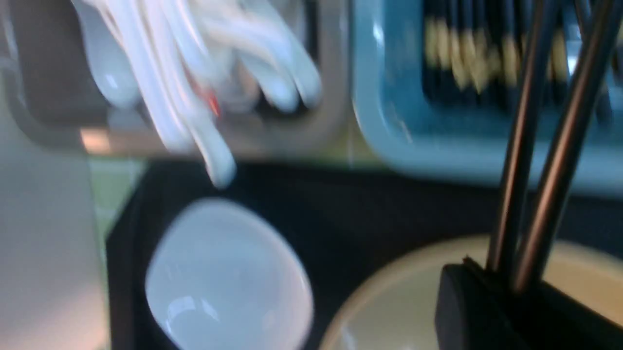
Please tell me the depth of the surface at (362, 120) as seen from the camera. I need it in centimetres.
Estimated at 21.6 centimetres.

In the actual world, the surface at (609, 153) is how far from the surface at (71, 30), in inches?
About 13.1 inches apart.

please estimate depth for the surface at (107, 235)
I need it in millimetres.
The depth is 359 millimetres.

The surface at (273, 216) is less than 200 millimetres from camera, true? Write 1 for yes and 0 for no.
0

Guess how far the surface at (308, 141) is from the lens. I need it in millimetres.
227 millimetres from the camera.

